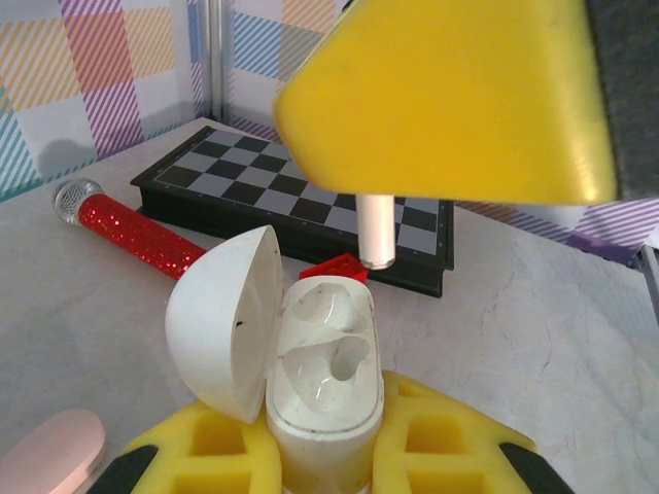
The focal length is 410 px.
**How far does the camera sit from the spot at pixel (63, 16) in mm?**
~467 mm

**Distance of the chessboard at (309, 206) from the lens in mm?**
~454 mm

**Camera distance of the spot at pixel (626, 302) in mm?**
~467 mm

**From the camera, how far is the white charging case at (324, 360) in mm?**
~72 mm

